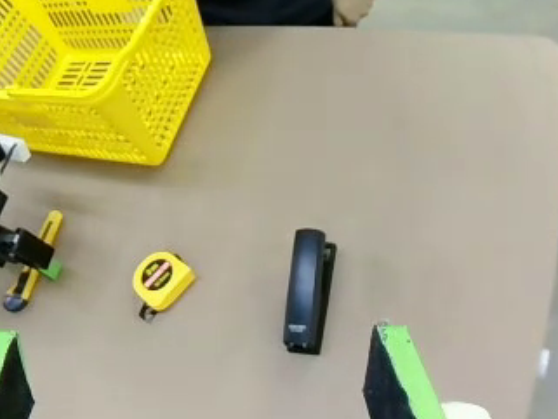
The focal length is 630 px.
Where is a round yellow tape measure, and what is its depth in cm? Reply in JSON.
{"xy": [162, 277], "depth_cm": 67.8}
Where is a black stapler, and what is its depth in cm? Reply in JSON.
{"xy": [308, 292], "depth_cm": 57.4}
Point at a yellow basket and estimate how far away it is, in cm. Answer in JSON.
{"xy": [75, 53], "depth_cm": 100.2}
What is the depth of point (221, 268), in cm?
67.9
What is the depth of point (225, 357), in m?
0.61
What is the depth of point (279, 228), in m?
0.68
